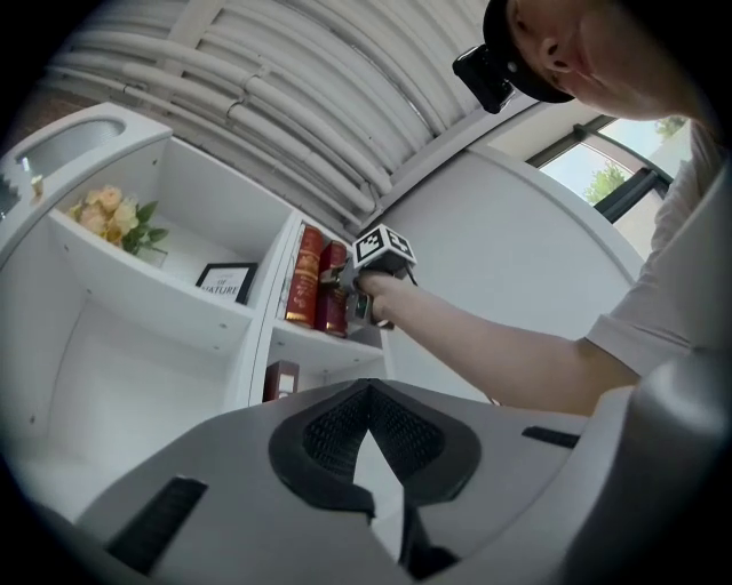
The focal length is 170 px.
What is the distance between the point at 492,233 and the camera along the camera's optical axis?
2.157 ft

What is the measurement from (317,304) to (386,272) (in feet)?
0.487

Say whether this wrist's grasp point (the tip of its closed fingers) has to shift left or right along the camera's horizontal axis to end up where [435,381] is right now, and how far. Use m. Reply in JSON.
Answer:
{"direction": "right", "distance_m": 0.265}

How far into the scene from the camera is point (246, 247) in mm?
464

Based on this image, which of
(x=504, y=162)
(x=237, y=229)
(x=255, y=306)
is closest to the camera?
(x=255, y=306)

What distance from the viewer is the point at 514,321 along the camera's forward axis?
49.7cm

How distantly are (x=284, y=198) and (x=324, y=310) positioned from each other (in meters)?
0.963

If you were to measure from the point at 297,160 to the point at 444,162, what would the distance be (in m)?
1.029

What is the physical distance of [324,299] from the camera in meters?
0.334

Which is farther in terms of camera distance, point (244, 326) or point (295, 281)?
point (295, 281)

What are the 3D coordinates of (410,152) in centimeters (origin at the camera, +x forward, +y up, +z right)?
(109.9, 108.7, 34.2)

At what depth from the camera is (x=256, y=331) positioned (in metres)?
0.211

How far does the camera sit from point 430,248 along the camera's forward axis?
0.879 m

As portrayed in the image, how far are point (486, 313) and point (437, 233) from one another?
51.1 cm

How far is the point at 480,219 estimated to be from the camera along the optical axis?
71.8cm

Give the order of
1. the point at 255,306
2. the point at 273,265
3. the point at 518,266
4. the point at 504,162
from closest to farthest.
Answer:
the point at 255,306 → the point at 273,265 → the point at 518,266 → the point at 504,162

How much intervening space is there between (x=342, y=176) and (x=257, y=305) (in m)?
0.949

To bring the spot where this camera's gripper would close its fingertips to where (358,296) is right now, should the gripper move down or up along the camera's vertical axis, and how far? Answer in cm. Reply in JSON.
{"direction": "up", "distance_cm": 4.7}

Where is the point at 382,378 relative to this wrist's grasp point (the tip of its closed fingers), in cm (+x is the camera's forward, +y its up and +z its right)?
(25.9, -14.4, 3.0)

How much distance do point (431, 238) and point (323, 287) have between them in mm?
767

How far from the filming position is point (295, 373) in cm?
22.2

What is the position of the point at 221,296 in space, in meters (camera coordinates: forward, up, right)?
(0.334, -0.009, -0.337)

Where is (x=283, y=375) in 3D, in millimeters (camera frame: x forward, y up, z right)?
(208, -113, -112)

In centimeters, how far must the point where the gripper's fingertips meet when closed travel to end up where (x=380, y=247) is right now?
19.0

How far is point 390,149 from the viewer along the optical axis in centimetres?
106.7

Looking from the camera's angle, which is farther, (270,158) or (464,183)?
(464,183)

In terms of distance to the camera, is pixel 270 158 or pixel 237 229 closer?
pixel 237 229
